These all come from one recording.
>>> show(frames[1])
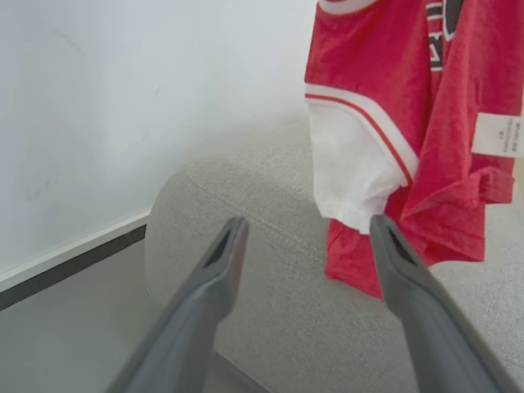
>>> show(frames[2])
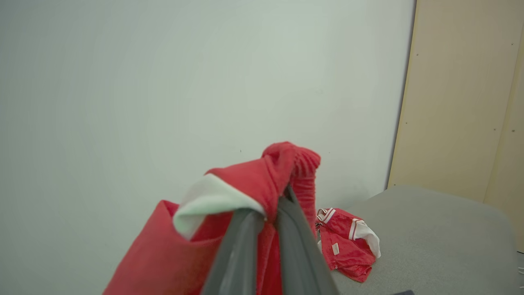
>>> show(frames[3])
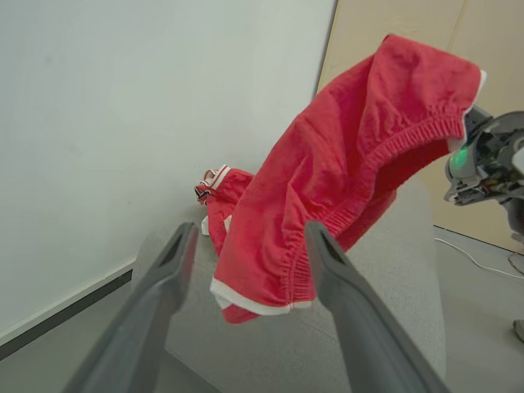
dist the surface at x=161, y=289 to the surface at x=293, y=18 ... 51.4 in.
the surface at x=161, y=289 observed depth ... 2.9 in.
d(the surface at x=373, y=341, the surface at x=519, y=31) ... 63.4 in.
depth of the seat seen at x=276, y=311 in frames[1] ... 13.6 in.
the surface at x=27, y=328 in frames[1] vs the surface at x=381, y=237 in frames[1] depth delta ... 17.6 in.
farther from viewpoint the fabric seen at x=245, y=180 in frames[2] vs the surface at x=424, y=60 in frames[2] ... The surface at x=424, y=60 in frames[2].
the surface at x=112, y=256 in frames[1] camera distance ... 27.9 in.
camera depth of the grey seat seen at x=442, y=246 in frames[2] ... 22.5 in.
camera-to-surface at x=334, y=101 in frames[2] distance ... 39.8 in.
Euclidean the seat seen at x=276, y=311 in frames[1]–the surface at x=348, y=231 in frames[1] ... 5.6 in.
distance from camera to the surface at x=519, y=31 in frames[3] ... 42.9 in.
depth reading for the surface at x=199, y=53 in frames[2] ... 22.8 in.
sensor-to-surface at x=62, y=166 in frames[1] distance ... 21.1 in.
